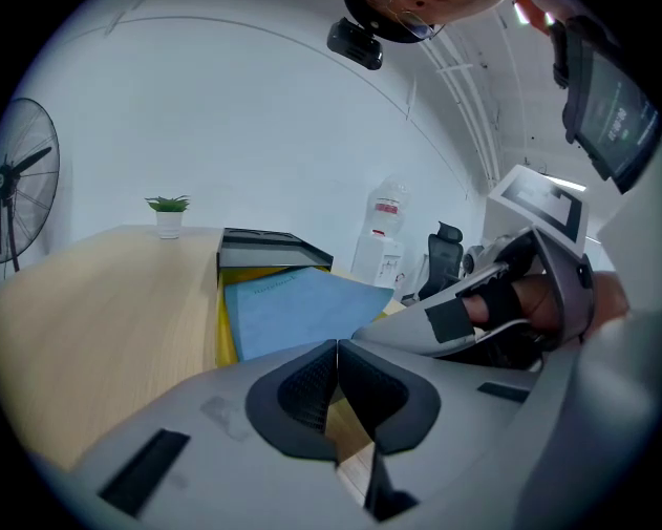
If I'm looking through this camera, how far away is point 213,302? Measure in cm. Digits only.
21.2
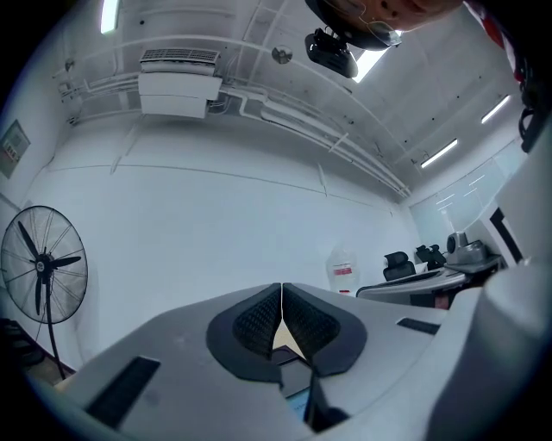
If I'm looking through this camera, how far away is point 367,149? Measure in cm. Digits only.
245.9
